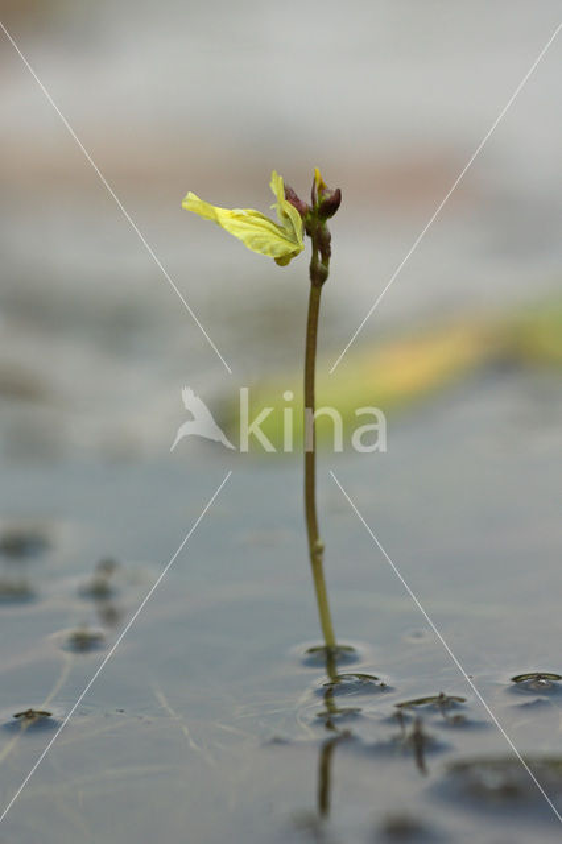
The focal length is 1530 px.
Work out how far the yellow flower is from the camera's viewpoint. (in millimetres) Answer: 173
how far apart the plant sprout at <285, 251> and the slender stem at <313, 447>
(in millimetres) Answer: 22
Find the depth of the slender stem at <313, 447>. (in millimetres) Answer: 170
